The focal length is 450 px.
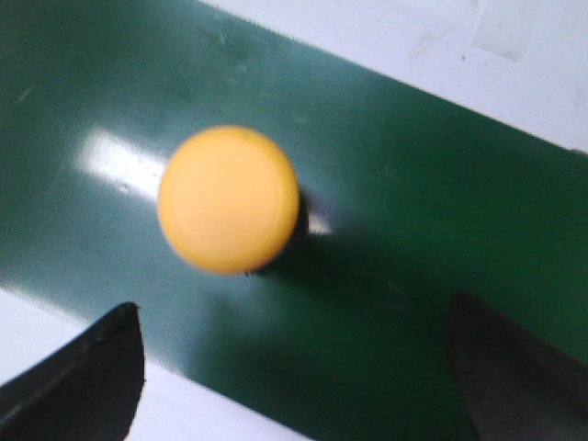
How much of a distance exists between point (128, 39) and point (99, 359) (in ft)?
0.511

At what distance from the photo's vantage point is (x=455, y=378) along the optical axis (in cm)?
11.3

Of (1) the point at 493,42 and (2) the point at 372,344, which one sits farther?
(1) the point at 493,42

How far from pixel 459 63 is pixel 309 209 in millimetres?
141

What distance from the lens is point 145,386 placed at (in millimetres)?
257

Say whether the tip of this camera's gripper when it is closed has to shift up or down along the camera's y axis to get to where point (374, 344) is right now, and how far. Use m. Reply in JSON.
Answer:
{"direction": "down", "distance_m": 0.023}

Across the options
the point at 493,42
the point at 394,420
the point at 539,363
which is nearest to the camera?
the point at 539,363

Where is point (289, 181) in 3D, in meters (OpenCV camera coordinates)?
(0.000, -0.007, 0.117)

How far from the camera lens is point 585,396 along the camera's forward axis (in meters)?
0.070

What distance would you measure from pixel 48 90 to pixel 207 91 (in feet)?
0.230

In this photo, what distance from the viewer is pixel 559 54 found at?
0.260 metres

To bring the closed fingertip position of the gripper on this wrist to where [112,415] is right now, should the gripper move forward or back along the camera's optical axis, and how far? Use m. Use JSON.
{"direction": "back", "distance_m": 0.020}

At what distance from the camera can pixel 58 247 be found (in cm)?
19.4

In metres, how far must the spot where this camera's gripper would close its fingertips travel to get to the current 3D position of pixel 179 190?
0.048

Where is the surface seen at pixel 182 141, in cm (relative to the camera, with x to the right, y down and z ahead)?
(-4.7, -2.9, 19.6)

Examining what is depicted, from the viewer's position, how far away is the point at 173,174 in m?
0.118

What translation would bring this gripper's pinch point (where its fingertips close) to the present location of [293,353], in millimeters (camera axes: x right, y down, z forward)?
(-2, 27, 69)

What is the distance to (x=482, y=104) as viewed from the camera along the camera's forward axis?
0.258 m

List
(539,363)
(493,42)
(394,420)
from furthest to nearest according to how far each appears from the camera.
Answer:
(493,42) → (394,420) → (539,363)

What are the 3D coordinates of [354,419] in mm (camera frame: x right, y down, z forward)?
(25, 84, 182)

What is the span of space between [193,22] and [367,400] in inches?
6.91

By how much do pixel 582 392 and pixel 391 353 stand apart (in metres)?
0.118

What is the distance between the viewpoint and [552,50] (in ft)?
0.854

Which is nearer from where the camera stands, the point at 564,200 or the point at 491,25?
the point at 564,200

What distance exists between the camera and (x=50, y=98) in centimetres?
20.0

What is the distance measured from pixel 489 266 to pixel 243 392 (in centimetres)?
11.3

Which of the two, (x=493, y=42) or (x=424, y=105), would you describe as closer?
(x=424, y=105)
